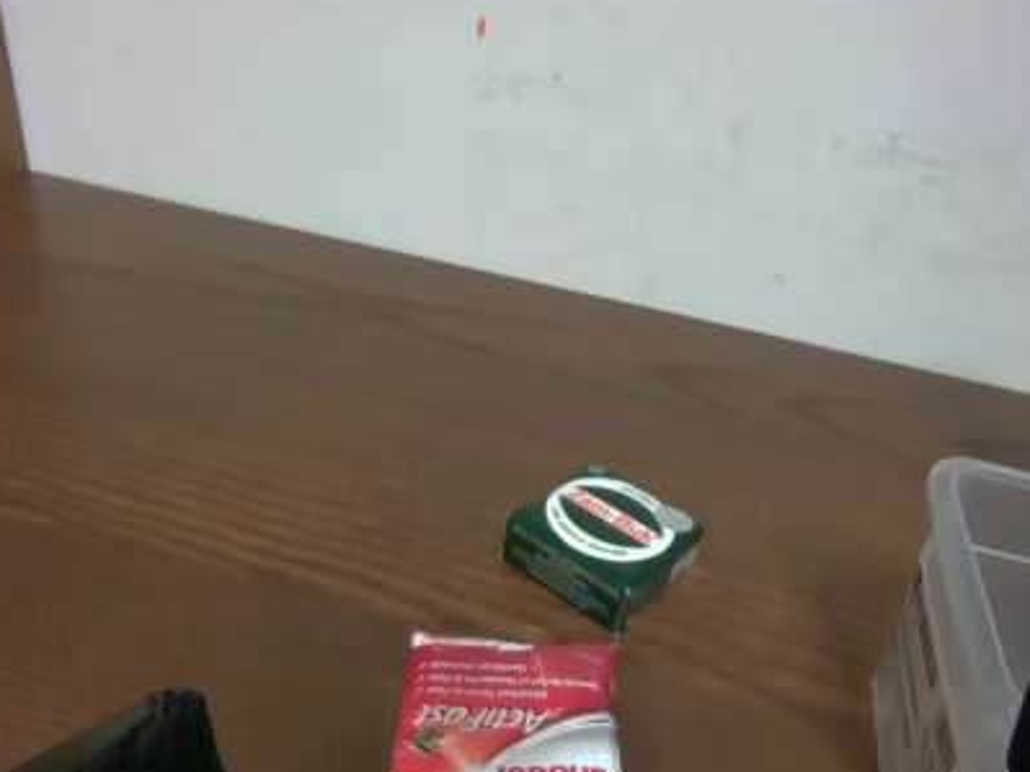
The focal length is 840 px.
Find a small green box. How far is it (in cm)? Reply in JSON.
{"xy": [602, 543], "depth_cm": 34.2}
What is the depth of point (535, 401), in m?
0.483
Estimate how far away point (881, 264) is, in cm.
57.6
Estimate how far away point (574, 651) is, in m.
0.278
